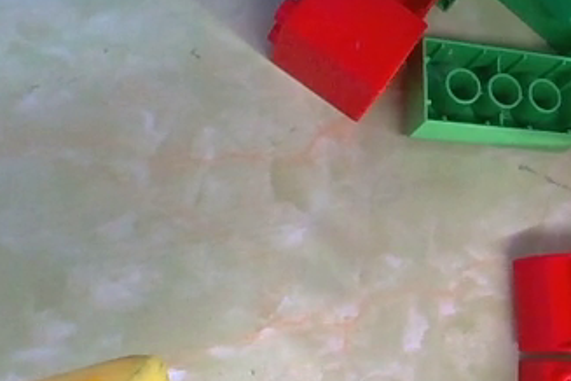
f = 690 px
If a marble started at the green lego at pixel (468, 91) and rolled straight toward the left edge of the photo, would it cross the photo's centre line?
yes
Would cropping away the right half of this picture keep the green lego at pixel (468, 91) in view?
no
